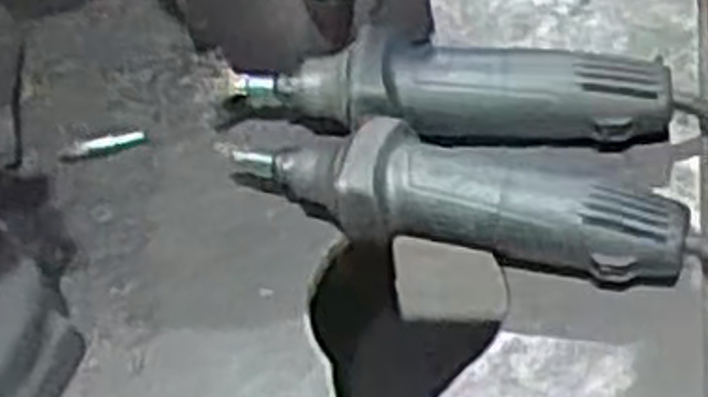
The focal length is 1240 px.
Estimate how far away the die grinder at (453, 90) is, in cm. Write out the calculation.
Opposite edges: (231, 73), (674, 112)
Physical span ≈ 27.8 cm
Span in pixels = √((674 − 231)² + (112 − 73)²) = 445 px
Depth = focal length × physical span ÷ span in pixels = 1240 × 27.8 ÷ 445 = 77.5 cm
